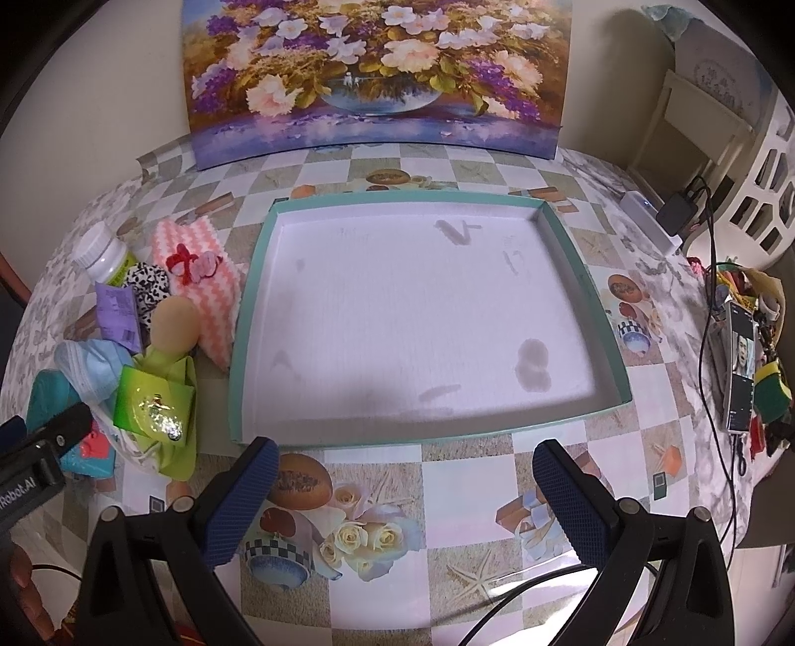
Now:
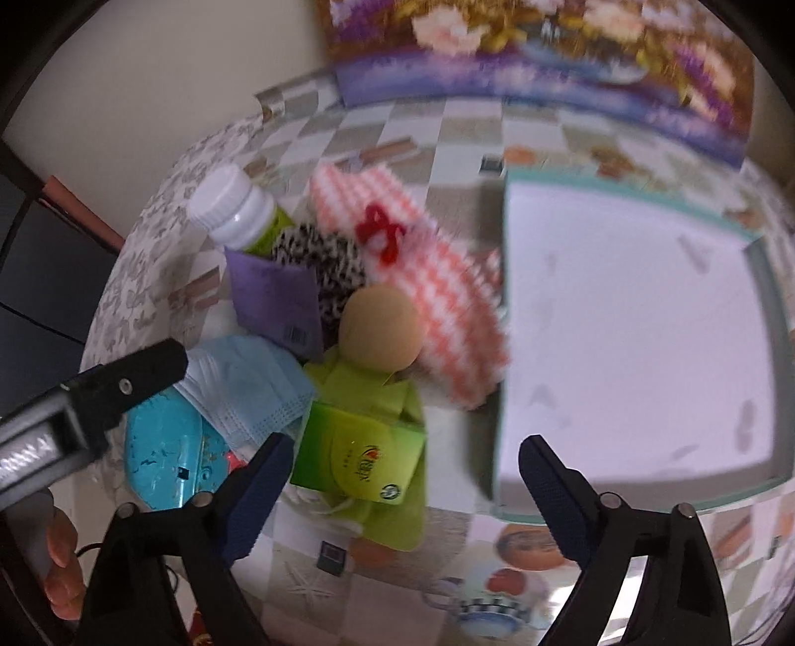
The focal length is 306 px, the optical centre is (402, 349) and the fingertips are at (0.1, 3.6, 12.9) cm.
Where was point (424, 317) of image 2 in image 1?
[204, 316]
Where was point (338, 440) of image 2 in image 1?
[137, 390]
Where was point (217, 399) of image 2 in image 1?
[78, 371]
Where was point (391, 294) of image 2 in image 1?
[178, 301]
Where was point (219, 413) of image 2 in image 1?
[78, 380]
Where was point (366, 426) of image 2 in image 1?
[154, 381]
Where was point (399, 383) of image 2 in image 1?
[183, 359]
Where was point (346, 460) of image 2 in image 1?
[143, 405]
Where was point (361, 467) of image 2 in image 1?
[152, 411]
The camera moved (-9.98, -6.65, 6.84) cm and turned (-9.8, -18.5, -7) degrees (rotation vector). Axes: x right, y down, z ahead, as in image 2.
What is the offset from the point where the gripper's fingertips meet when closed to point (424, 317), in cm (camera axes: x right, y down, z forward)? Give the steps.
In image 1: (204, 316)
Lens distortion: too large to triangulate
Depth: about 19.0 cm
Right of the camera = (x - centre x) * depth / focal length = (424 - 402) * 19.0 / 306 = 1.4 cm
Down from the camera = (y - centre y) * depth / focal length = (317 - 349) * 19.0 / 306 = -2.0 cm
From the fingertips = (right, down, depth) - fingertips = (1.4, -2.0, 19.0) - (0.1, 3.6, 12.9) = (1.3, -5.6, 6.1) cm
If I closed now, would that point be between the fingertips? no
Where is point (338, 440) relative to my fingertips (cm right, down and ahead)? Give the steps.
In image 1: (137, 390)
Lens distortion: large, but it mostly cancels out here
With the camera's turn undone = (137, 390) rotated by (9.8, 18.5, 7) degrees = (276, 313)
Shift in y = 313 - 440 = -127 px
Pixels from centre = 313 - 349 = -36 px
Depth = (focal length * move down - pixels from centre * move ahead) / shift = (306 * (-6.65) - (-36) * 6.84) / (-127) = (-2034.9 - (-246.24)) / (-127) = -1788.66 / (-127) = 14.1 cm
Right of the camera: about -3.1 cm
Down from the camera: about 4.3 cm
From the fingertips = (right, down, depth) - fingertips = (-3.1, 4.3, 14.1) - (0.1, 3.6, 12.9) = (-3.2, 0.7, 1.2) cm
If I closed now, would that point be between the fingertips? maybe
